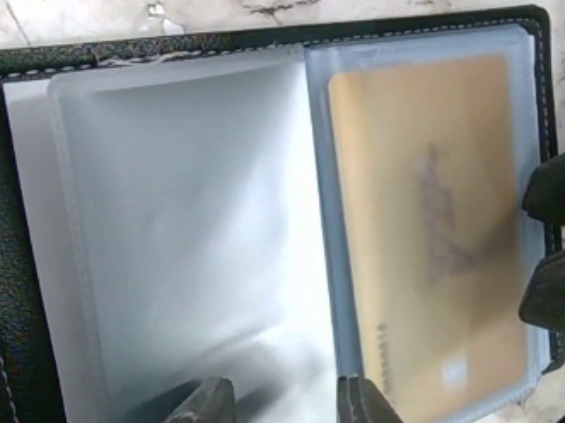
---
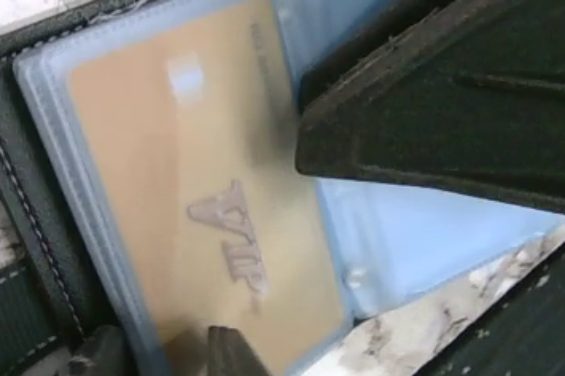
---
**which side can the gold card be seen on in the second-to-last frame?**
right

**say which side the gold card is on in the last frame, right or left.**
left

